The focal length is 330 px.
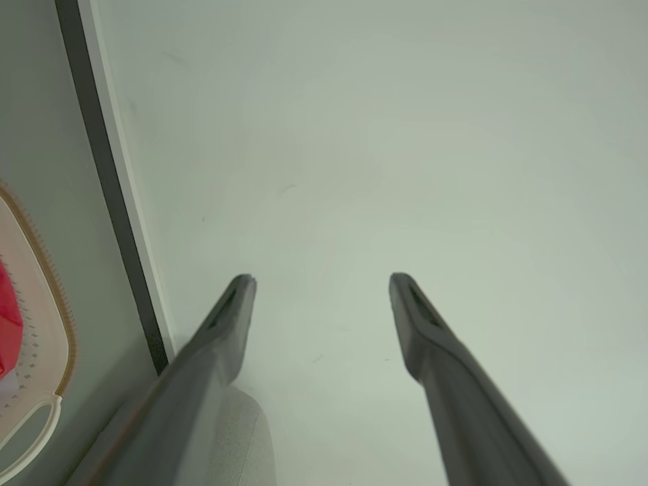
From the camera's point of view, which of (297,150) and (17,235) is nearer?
(17,235)

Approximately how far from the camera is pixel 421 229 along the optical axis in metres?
0.634

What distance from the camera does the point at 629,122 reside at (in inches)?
20.77

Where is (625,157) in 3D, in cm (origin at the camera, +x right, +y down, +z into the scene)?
(50.2, -14.3, 55.0)

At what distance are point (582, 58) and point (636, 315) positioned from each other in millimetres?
534

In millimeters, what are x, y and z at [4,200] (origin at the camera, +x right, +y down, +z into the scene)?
(-321, -43, 312)

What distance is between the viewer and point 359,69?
52.6 centimetres

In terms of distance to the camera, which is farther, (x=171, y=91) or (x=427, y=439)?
(x=427, y=439)

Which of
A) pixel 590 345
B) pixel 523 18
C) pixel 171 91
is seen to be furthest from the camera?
pixel 590 345

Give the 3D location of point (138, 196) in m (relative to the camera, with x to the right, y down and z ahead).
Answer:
(-0.372, -0.094, 0.648)

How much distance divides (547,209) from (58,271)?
0.869 m

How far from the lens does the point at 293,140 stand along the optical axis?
1.902 ft

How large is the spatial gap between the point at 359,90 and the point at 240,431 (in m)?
0.665

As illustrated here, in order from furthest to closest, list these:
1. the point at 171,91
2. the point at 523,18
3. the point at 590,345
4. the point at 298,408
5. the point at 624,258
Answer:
1. the point at 298,408
2. the point at 590,345
3. the point at 624,258
4. the point at 171,91
5. the point at 523,18

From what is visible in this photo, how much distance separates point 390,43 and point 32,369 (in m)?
0.672

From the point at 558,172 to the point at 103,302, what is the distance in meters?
0.895

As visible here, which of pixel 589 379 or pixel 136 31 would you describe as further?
pixel 589 379

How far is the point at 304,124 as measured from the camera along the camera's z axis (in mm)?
567

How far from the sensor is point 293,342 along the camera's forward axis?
782 mm

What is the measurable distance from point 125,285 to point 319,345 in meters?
0.468

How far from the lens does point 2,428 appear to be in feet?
1.086

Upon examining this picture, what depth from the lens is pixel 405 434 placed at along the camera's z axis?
89.4 centimetres

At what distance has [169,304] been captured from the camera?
2.510 ft
